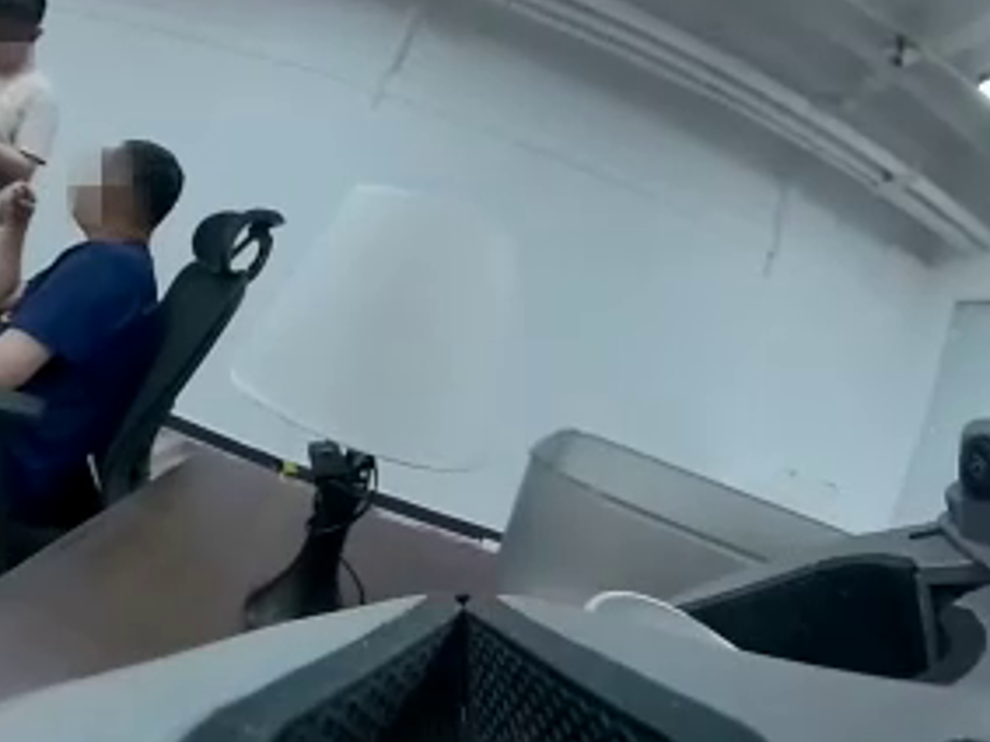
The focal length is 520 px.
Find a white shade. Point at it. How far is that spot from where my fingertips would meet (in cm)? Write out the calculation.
Where the fingertips would meet: at (487, 580), depth ~ 11.0 cm
White shade: at (379, 344), depth ~ 32.1 cm
Forward = object depth - fingertip depth = 32.1 - 11.0 = 21.1 cm
Right of the fingertips ~ -5.2 cm
Down from the fingertips ~ -4.9 cm
Straight-line distance = sqrt(forward**2 + right**2 + down**2) = sqrt(21.1**2 + (-5.2)**2 + (-4.9)**2) = 22.3 cm
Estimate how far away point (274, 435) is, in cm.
271.0
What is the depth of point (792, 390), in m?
2.807
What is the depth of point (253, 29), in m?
2.646
